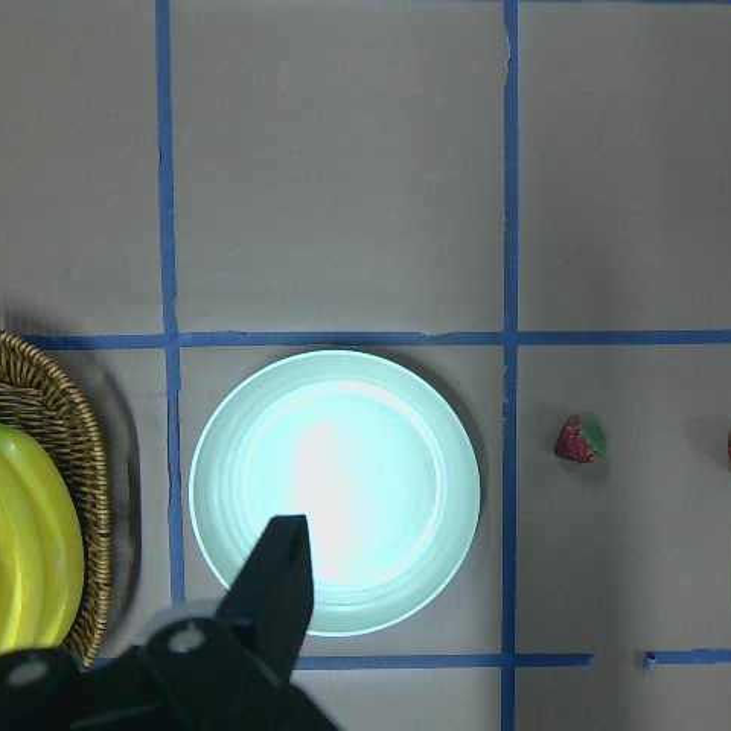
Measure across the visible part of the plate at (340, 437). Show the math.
Real span ≈ 19.8 cm
Edges: (210, 419), (462, 558)
Span in pixels = sqrt((462 - 210)^2 + (558 - 419)^2) = 288 px
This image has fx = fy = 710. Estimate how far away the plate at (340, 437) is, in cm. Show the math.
Distance from the camera = focal length * real span / span in pixels = 710 * 19.8 / 288 = 48.8 cm
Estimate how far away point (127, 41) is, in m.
0.485
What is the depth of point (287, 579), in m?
0.127
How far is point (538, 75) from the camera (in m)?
0.494
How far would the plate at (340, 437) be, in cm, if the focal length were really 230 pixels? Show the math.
Distance from the camera = focal length * real span / span in pixels = 230 * 19.8 / 288 = 15.8 cm
